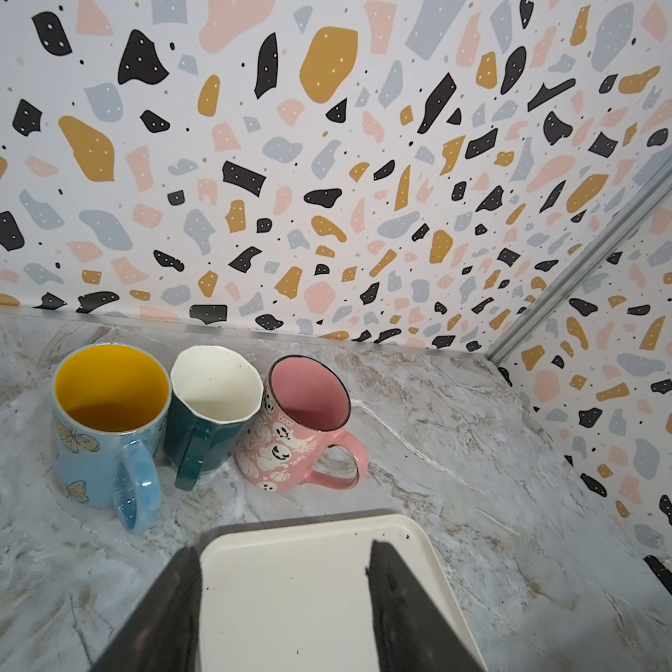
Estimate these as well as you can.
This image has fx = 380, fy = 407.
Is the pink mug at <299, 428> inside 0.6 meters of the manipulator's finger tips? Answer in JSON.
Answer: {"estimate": true}
